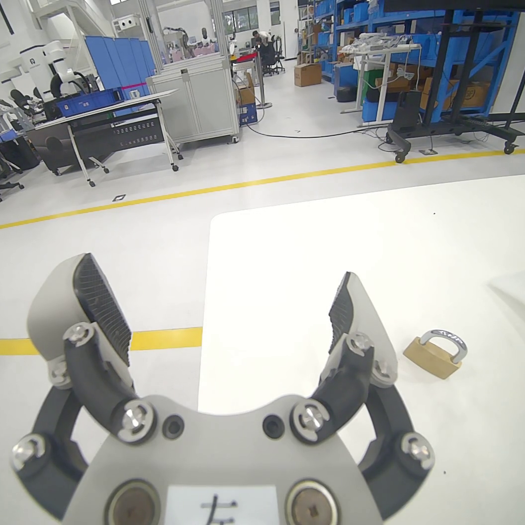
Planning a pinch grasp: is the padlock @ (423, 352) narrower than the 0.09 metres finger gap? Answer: Yes
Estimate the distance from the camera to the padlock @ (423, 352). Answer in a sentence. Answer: That's 0.240 metres.
